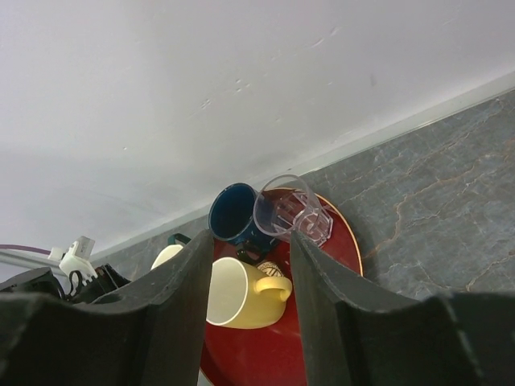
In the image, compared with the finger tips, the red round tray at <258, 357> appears lower.
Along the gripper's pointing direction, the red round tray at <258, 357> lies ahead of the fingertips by 2.6 centimetres.
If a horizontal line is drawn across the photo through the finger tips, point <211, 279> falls below it.
